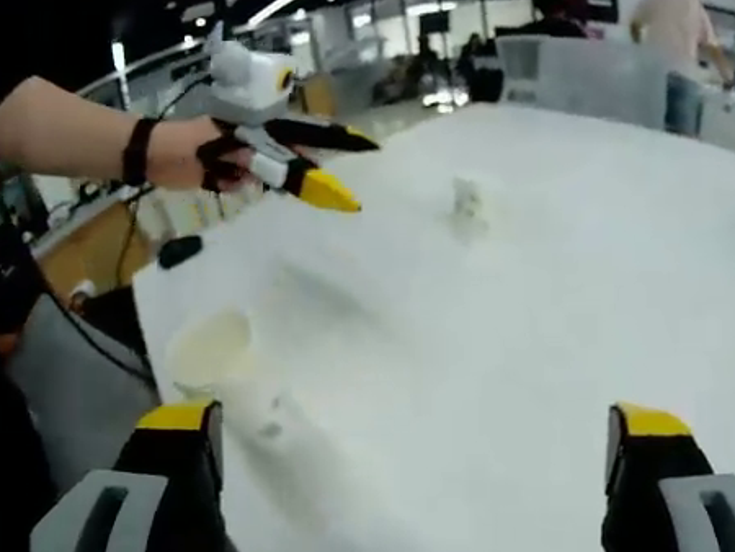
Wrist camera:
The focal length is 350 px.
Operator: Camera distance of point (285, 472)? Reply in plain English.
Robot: It's about 23.8 cm away.
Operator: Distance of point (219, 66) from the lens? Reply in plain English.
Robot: Depth: 24.1 cm.
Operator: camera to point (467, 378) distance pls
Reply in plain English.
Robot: The camera is 27.2 cm from point (467, 378).
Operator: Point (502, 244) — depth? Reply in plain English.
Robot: Roughly 40.9 cm.
